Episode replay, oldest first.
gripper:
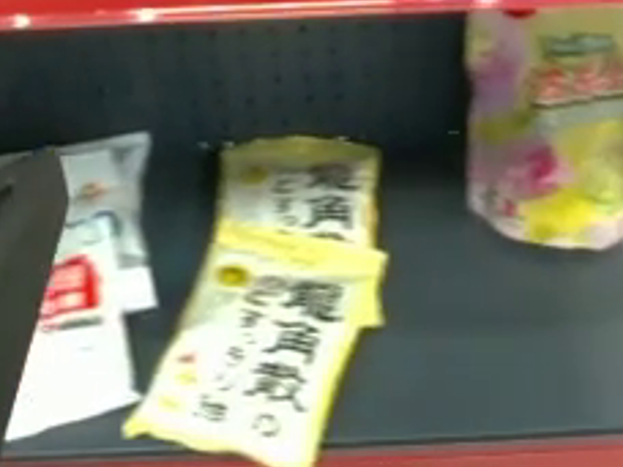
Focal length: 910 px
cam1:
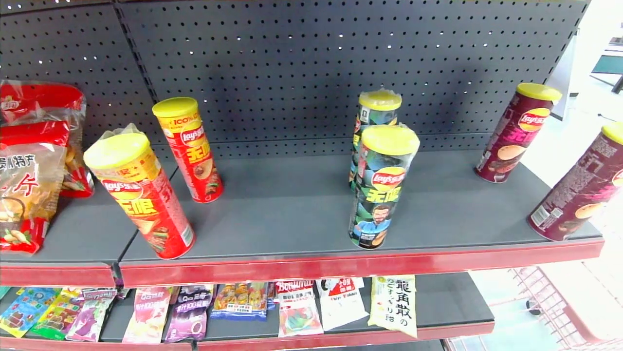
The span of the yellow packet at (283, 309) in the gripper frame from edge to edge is 4.8 inches.
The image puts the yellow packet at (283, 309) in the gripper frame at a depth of 25.8 inches.
